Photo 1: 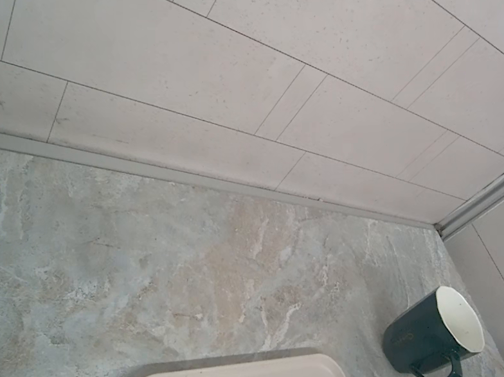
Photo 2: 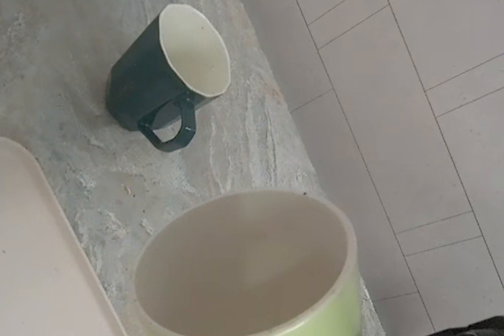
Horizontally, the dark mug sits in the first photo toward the right.
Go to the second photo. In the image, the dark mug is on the left.
